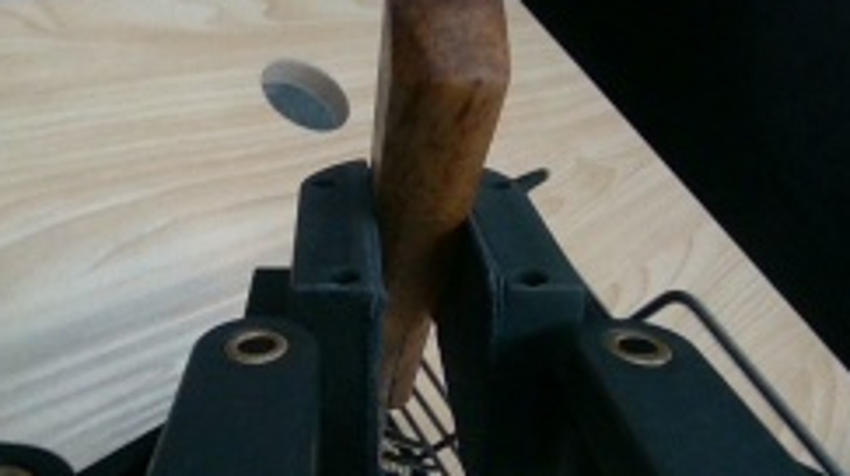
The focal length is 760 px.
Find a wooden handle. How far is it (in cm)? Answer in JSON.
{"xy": [442, 54], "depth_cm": 7.7}
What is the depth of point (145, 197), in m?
0.31
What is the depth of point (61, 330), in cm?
26.2
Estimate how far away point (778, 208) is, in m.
1.18
